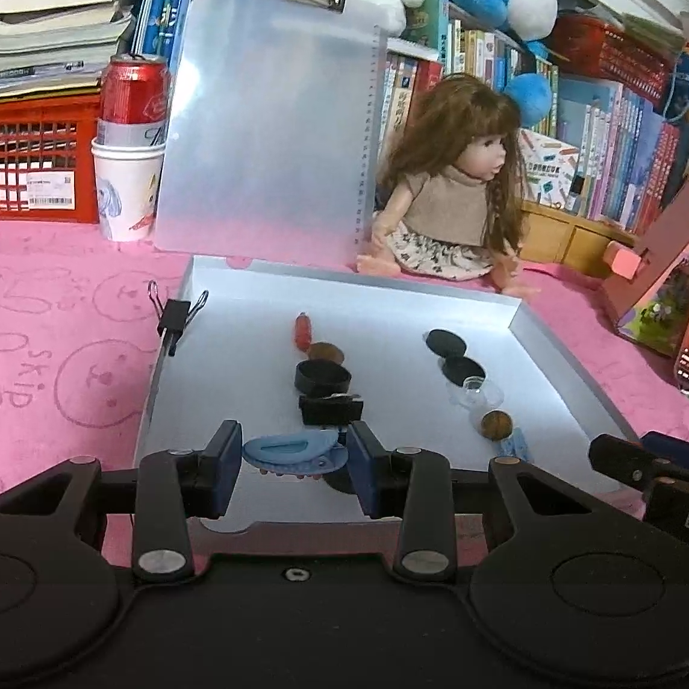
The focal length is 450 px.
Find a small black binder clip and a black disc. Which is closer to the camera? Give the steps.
Small black binder clip: at (173, 314), depth ~ 26.4 cm
Black disc: at (444, 344), depth ~ 34.1 cm
Comparison: 26.4 < 34.1
Closer: small black binder clip
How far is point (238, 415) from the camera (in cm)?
24.7
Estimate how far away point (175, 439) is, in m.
0.221
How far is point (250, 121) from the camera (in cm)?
42.3
